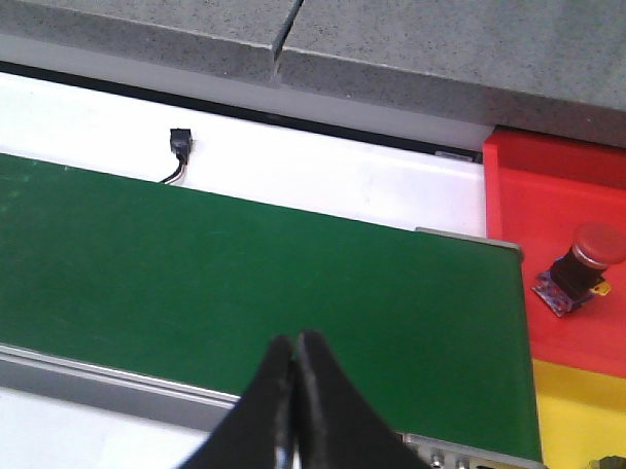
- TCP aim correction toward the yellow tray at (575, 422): Right: 7.6 in, then down: 7.0 in
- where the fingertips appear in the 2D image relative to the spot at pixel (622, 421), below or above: Above
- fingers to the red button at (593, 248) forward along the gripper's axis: 9.5 in
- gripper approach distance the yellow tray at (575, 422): 7.6 in
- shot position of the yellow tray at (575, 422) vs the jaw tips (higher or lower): Lower
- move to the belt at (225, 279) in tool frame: Left: 1.9 in, then down: 2.9 in, then forward: 8.0 in
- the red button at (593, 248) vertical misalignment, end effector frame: Down: 2.6 in
